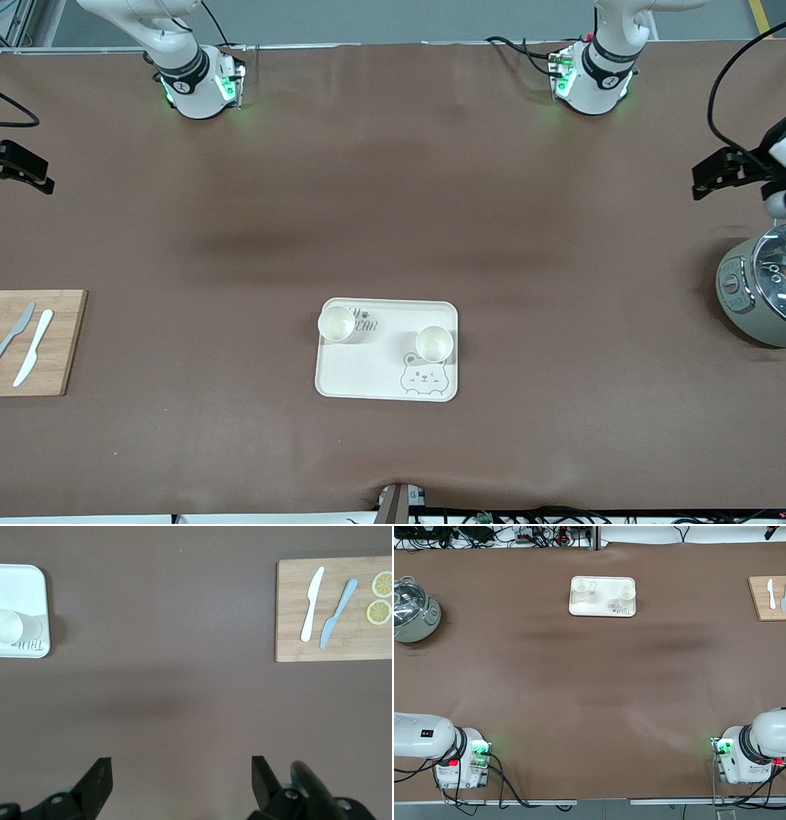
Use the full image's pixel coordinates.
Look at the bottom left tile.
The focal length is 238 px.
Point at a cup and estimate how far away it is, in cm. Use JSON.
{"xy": [12, 625], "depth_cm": 55.8}
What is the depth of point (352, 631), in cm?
57.1
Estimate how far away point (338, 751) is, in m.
0.64
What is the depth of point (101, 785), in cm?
13.2
